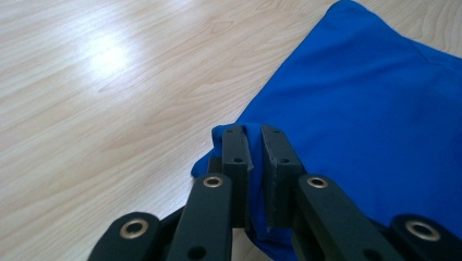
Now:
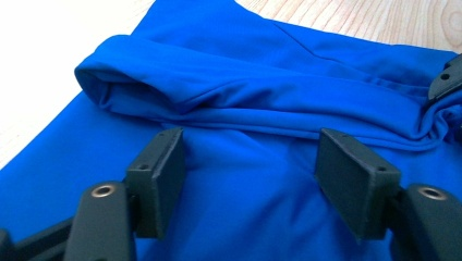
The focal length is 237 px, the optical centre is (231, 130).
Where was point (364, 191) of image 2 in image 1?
on the gripper
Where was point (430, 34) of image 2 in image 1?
out of view
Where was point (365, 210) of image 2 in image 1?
on the gripper
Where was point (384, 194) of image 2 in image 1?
on the gripper
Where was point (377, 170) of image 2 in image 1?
on the gripper
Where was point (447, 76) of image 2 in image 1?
moved
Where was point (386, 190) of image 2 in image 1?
on the gripper
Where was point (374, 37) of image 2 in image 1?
out of view
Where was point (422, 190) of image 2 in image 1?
on the gripper
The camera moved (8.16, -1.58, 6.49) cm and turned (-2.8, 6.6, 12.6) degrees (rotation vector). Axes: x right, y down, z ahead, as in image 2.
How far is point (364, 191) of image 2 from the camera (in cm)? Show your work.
Match in image 1: it moves with the camera, so can't triangulate
Estimated depth ≈ 6.3 cm
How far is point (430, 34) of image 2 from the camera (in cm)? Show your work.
Match in image 1: out of view, so can't triangulate
Estimated depth ≈ 17.0 cm
